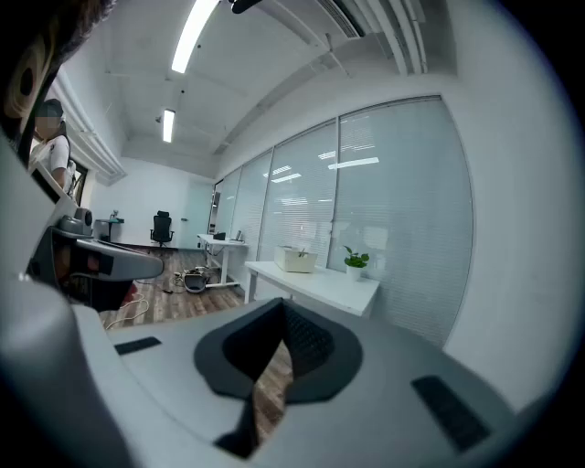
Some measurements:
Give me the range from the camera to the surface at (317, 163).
Close to 4.5ft.
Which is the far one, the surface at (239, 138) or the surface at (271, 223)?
The surface at (239, 138) is further.
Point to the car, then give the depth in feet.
I don't see any car in this image.
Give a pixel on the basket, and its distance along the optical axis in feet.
(297, 260), 2.9ft
